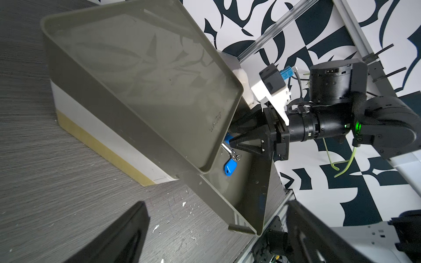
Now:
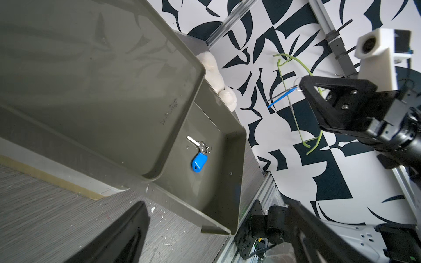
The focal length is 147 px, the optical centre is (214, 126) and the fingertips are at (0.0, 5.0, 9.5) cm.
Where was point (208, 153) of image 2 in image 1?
[238, 161]
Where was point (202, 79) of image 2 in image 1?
[240, 97]
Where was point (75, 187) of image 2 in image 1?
[133, 172]
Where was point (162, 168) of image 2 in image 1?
[211, 165]
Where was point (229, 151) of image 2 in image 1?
[256, 162]
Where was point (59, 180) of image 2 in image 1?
[125, 166]
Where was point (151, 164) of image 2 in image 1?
[204, 161]
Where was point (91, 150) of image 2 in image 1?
[167, 141]
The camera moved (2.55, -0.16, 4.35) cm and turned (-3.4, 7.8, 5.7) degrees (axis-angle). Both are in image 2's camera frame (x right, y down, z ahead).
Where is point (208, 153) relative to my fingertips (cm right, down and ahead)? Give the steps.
In image 1: (238, 161)
Lens distortion: small
With the camera's turn undone = (238, 161) rotated by (3.4, -7.8, -5.7) degrees = (220, 150)
Disparity in x = 220 − 208 = 12 px
Pixels from centre = 220 − 214 = 6 px
Depth = (focal length × move right − pixels from centre × move ahead) ÷ disparity = (147 × 2.55 − 6 × 4.35) ÷ 12 = (374.85 − 26.1) ÷ 12 = 348.75 ÷ 12 = 29.1 cm
Right of the camera ≈ -1.1 cm
Down from the camera ≈ 5.0 cm
Offset = (right, down, depth) − fingertips = (-1.1, 5.0, 29.1) − (0.0, 5.0, 9.5) = (-1.1, 0.0, 19.6) cm
Between the fingers? no
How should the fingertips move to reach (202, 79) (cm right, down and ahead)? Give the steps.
In image 1: (240, 97)
Lens distortion: small, but non-square pixels can throw off triangulation
Depth ≈ 24.0 cm
Right of the camera ≈ -2.0 cm
Down from the camera ≈ -7.2 cm
Offset = (right, down, depth) − fingertips = (-2.0, -7.2, 24.0) − (0.0, 5.0, 9.5) = (-2.0, -12.2, 14.5) cm
Between the fingers? no
